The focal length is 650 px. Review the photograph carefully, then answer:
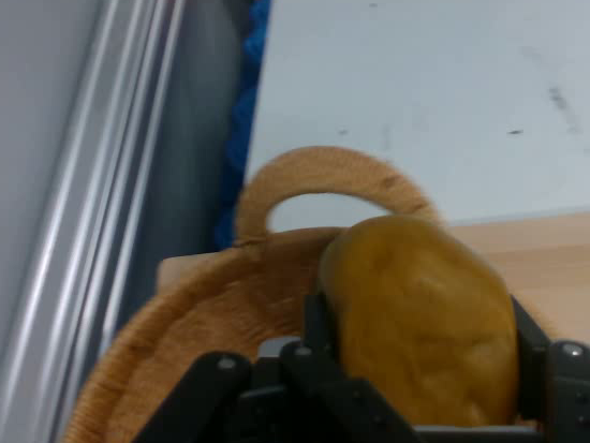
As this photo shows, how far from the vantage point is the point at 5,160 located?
0.544 m

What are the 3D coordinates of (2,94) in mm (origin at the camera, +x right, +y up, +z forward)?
(-242, 105, 543)

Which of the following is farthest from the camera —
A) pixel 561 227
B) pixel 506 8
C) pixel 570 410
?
pixel 506 8

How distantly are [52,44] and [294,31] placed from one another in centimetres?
24.0

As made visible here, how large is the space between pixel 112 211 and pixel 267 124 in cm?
17.6

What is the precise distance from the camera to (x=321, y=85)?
1.571 ft

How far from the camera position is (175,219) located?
0.717m

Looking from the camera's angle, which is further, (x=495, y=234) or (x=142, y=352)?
(x=495, y=234)

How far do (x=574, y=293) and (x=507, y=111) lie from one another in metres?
0.128

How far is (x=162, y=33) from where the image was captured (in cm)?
67.0

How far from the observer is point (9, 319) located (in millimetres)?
540

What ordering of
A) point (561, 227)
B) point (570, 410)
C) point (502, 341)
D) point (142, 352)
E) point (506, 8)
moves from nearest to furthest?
point (570, 410) < point (502, 341) < point (142, 352) < point (561, 227) < point (506, 8)

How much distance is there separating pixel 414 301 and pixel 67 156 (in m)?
0.510

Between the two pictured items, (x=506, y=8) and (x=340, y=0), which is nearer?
(x=506, y=8)

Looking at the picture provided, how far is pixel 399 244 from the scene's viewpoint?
0.539 ft

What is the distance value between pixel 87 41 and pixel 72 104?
0.072 m

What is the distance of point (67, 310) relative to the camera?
52.9 cm

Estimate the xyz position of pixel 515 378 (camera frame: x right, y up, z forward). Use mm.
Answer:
(50, -35, 148)

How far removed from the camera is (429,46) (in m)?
0.464

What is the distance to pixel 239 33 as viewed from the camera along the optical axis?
93.2cm

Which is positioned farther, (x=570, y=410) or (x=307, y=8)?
(x=307, y=8)

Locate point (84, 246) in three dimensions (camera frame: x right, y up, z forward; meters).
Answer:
(-0.177, -0.021, 0.551)

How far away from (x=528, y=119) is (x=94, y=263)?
1.177ft
